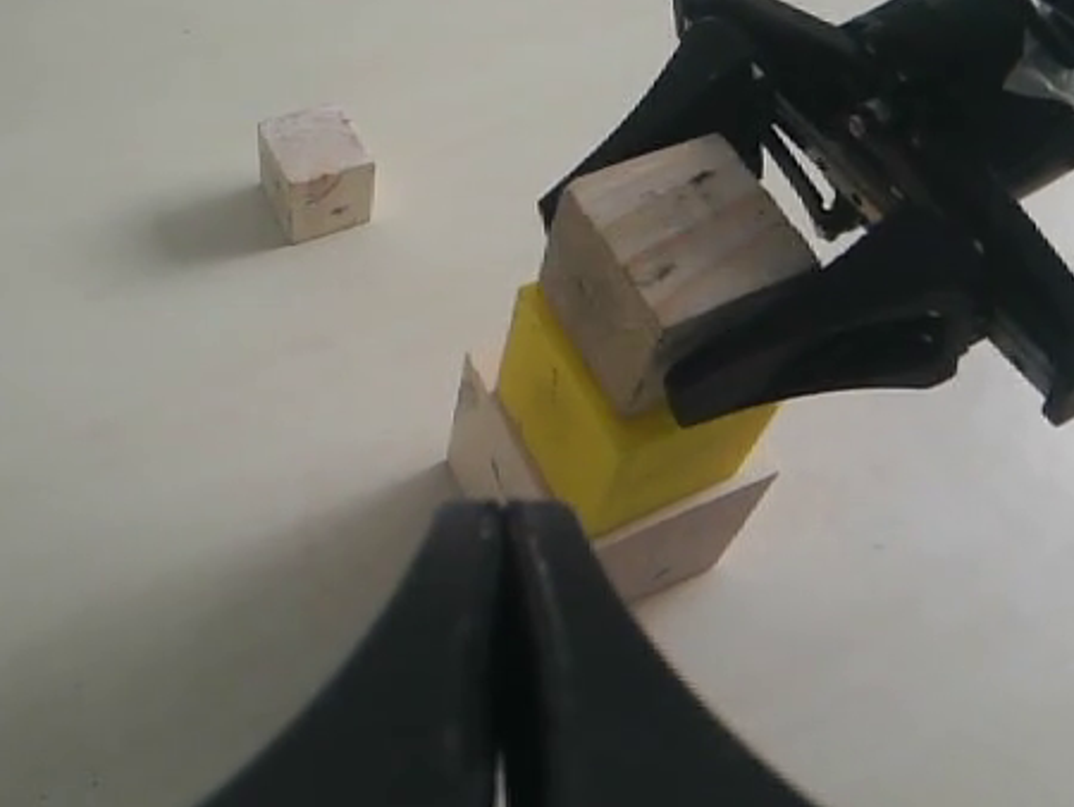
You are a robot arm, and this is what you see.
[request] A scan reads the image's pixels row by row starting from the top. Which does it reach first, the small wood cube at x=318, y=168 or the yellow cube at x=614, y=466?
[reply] the small wood cube
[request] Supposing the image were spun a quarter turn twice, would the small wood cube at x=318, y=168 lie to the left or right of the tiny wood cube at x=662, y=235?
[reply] right
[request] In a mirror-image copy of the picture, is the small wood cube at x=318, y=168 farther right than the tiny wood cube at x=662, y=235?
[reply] yes
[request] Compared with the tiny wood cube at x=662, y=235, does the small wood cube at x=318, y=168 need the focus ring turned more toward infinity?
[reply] yes
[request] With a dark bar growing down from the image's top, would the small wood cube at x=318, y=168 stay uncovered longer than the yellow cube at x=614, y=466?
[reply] no
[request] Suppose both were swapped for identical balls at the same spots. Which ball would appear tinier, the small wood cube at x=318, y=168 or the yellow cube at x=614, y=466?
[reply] the small wood cube
